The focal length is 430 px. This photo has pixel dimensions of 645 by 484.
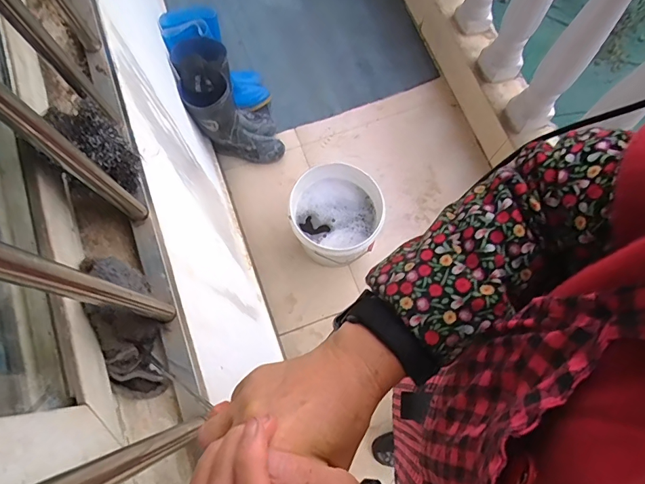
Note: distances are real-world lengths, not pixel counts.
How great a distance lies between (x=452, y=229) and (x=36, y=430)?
32.0cm

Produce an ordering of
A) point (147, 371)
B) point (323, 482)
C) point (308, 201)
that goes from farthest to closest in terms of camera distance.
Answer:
point (308, 201) > point (147, 371) > point (323, 482)

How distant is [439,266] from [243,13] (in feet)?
6.36

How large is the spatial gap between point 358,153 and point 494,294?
133.3cm

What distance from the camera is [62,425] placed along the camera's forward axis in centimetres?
31.3

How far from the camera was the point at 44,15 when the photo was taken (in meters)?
0.57

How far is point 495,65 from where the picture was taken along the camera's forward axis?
4.480 ft

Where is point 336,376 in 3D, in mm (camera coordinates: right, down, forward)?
(9, 88, 279)

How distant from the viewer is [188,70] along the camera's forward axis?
1.18m

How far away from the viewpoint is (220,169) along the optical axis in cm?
145.2

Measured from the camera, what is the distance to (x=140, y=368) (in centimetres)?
42.1

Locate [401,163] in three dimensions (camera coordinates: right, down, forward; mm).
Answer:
(280, -280, 1522)

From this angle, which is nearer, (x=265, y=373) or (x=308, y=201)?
(x=265, y=373)

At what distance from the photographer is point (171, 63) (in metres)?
1.23

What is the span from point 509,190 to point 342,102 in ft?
4.67

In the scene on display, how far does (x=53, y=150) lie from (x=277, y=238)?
114.3 cm

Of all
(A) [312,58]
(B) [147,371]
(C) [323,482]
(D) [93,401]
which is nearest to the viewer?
(C) [323,482]

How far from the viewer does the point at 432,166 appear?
153.0 cm

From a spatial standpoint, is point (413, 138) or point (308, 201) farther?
point (413, 138)

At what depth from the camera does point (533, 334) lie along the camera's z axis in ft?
0.76

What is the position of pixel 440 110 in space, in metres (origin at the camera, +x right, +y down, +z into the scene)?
(0.440, -0.490, 1.595)

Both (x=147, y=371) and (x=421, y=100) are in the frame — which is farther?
(x=421, y=100)

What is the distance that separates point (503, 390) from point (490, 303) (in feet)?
0.19
